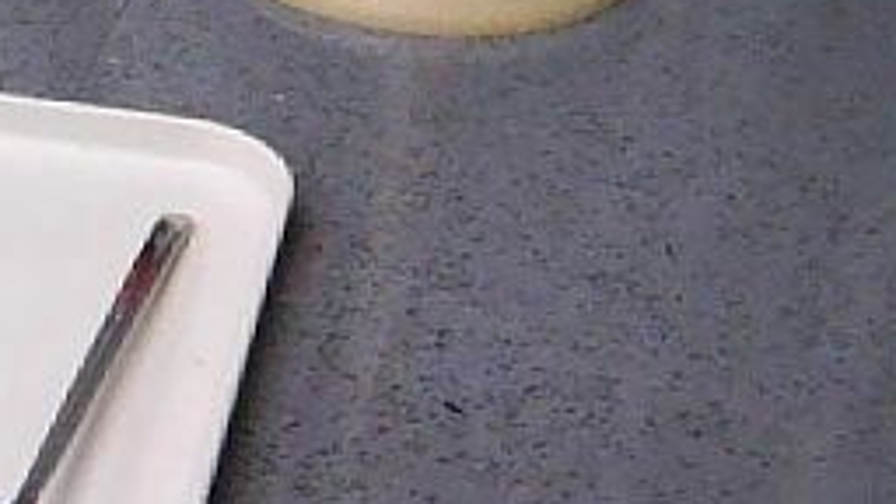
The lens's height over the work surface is 9.5 inches.
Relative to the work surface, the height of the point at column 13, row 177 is 0.0 inches.
